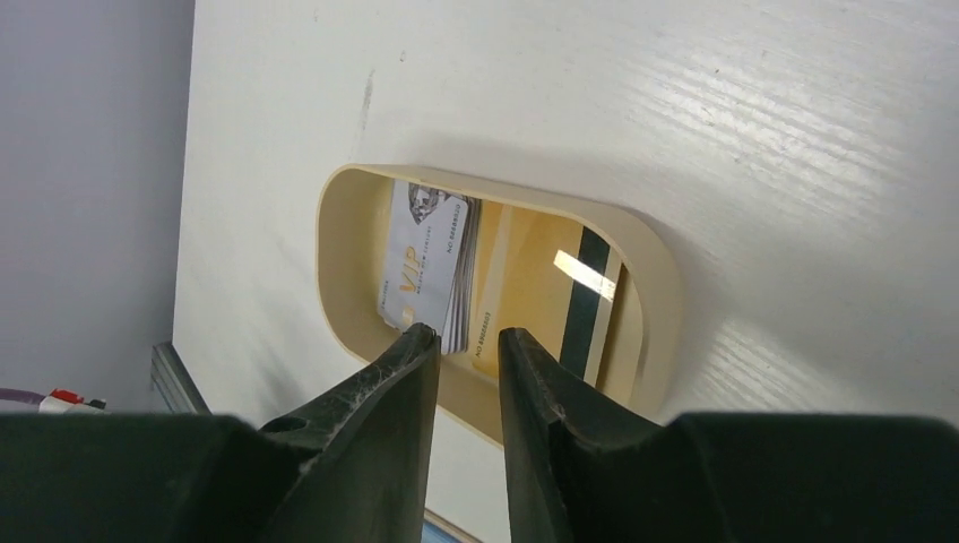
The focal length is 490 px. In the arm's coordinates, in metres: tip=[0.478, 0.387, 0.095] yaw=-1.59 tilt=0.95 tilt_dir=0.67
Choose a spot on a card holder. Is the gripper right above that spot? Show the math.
Card holder: pixel (544, 260)
Going straight down, the gripper lands at: (581, 290)
Offset right in the image ≈ -0.018 m
Offset up in the image ≈ 0.011 m
Image right, in the arm's axes = (cos(yaw), sin(yaw)) = (cos(-1.59), sin(-1.59)) = (-0.019, -1.000)
Image up, in the arm's axes = (-sin(yaw), cos(yaw)) = (1.000, -0.019)
Move = offset right × image right + offset up × image up = -0.018 × (-0.019, -1.000) + 0.011 × (1.000, -0.019) = (0.011, 0.018) m
New position = tip + move = (0.478, 0.387) + (0.011, 0.018) = (0.489, 0.405) m
Length of the move = √(0.011² + 0.018²) = 0.021 m
Lined up (within 0.02 m)? 0.021 ≥ 0.02, so no
